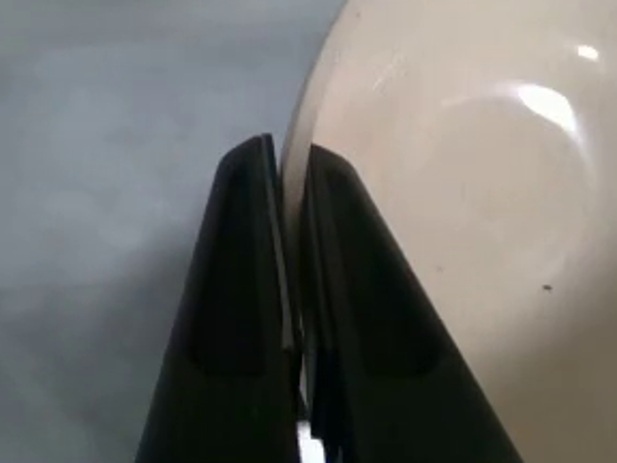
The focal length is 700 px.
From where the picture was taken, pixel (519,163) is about 181mm away.
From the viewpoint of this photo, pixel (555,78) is 179mm away.
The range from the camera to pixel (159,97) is 654mm.
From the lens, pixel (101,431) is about 680mm away.
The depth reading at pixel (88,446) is 680mm.
